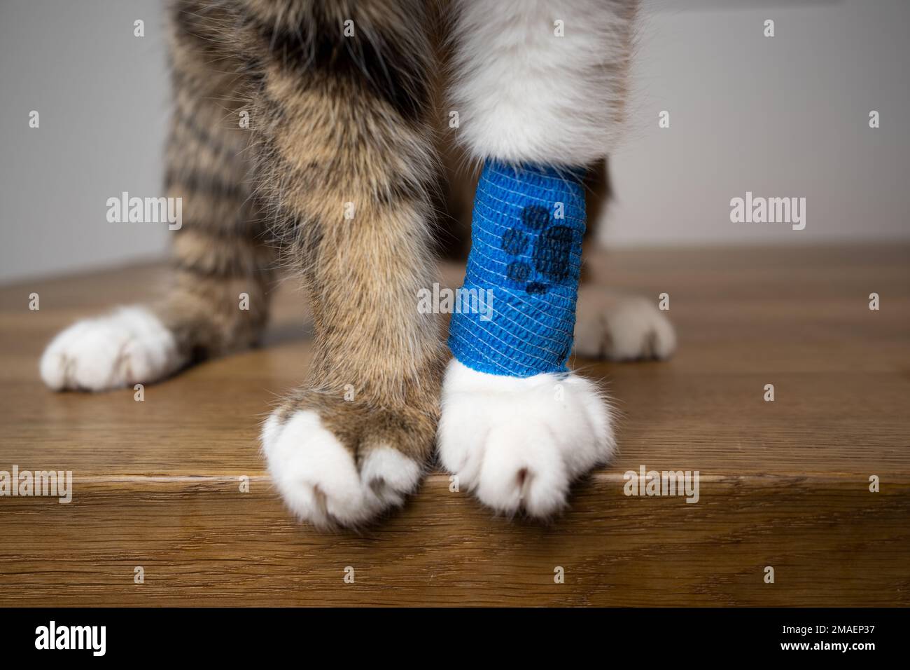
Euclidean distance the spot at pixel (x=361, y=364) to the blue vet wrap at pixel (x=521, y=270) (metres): 0.043
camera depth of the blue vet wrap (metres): 0.266
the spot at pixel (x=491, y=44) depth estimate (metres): 0.265
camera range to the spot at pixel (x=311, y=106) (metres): 0.268
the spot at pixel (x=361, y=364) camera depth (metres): 0.264
